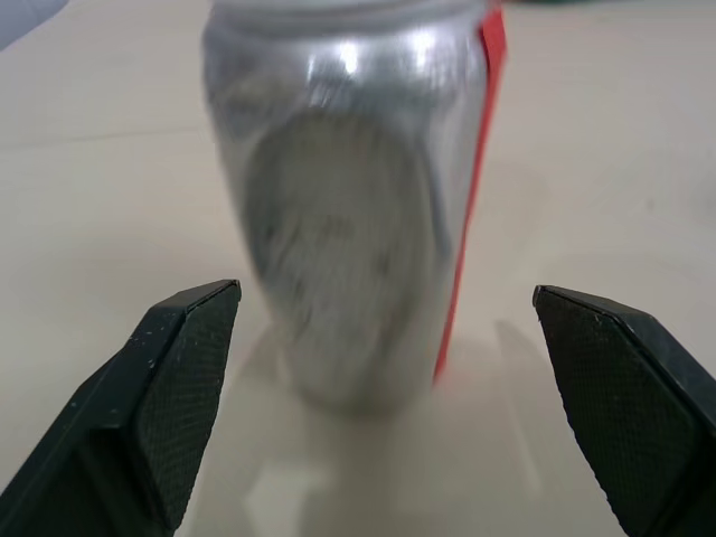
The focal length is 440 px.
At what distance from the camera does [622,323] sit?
7.3cm

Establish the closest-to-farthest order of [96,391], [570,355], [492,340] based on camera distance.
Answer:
[96,391], [570,355], [492,340]

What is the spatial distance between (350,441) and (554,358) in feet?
0.17

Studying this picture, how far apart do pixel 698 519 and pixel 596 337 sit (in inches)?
1.15

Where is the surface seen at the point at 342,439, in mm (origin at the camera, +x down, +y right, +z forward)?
(43, -4, 112)

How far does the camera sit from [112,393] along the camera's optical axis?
6.1 cm

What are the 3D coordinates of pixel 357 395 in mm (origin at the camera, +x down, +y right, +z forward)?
(32, 0, 112)

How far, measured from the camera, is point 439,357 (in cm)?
11.5

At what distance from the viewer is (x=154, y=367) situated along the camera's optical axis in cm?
6.4

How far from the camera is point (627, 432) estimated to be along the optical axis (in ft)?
0.23

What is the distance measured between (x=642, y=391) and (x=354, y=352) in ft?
0.19

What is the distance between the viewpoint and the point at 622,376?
71 mm

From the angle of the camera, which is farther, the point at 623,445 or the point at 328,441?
the point at 328,441

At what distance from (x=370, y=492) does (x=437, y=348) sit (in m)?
0.04

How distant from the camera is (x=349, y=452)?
11.0 centimetres

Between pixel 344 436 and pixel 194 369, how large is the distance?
0.05 m

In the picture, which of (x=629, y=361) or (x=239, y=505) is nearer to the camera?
(x=629, y=361)

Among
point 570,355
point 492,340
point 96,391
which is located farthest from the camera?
point 492,340

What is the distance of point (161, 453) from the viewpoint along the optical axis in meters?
0.06

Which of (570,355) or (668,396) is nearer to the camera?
(668,396)

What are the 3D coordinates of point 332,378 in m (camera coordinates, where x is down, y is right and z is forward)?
(0.027, -0.006, 0.110)

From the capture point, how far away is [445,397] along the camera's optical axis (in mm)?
115

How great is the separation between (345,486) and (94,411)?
0.07 metres
